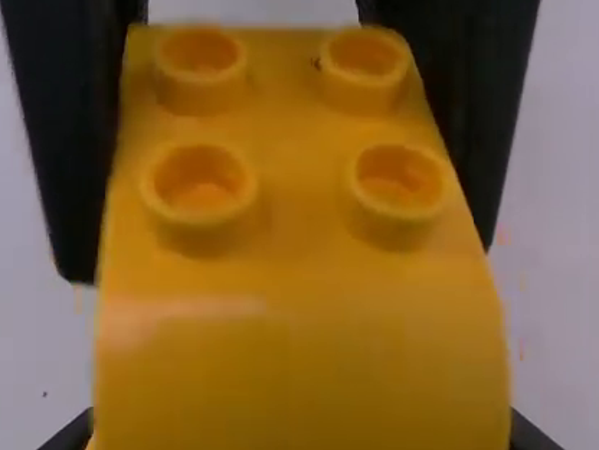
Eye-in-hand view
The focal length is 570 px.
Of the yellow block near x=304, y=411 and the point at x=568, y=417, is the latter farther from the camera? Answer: Yes
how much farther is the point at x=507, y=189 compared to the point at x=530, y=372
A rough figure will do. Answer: 0.03 meters
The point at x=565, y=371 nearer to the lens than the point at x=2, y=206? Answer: Yes
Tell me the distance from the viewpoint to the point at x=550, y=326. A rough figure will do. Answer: 0.12 meters
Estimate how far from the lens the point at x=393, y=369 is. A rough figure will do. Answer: 0.04 meters
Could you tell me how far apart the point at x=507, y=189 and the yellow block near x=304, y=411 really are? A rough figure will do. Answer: 0.11 meters
